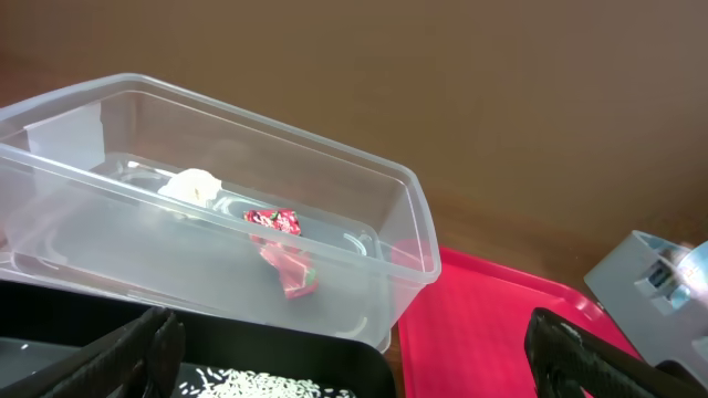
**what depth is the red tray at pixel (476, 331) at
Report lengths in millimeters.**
Somewhere near 369 mm.

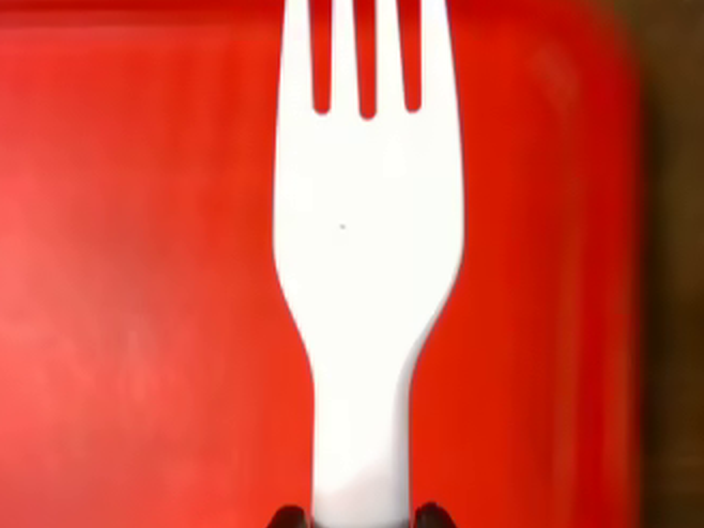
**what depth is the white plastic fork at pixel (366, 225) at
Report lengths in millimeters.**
Somewhere near 104 mm.

